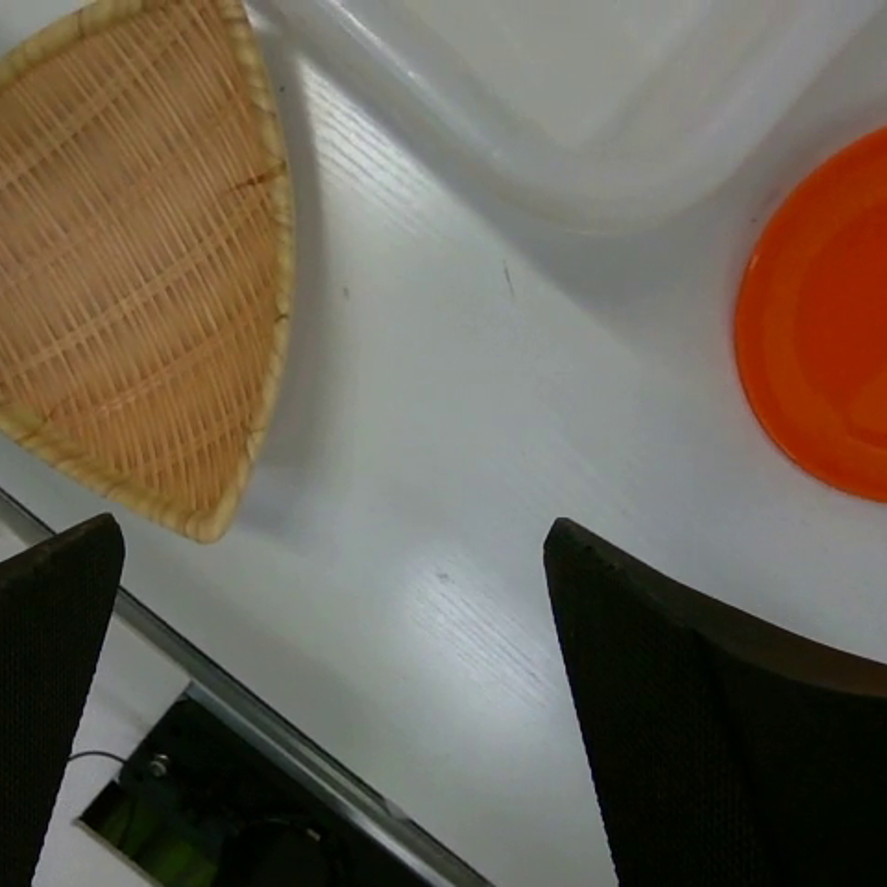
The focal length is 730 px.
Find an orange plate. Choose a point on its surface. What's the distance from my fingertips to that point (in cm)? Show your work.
Where the fingertips would meet: at (331, 531), depth ≈ 14.9 cm
Orange plate: at (834, 324), depth ≈ 28.7 cm
Forward = object depth - fingertip depth = 28.7 - 14.9 = 13.8 cm
Right of the fingertips ≈ 19.5 cm
Down from the fingertips ≈ -6.5 cm
Straight-line distance = √(forward² + right² + down²) = √(13.8² + 19.5² + (-6.5)²) = 24.8 cm
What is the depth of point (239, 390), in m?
0.313
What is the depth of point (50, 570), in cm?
11.5
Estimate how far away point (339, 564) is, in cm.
35.7
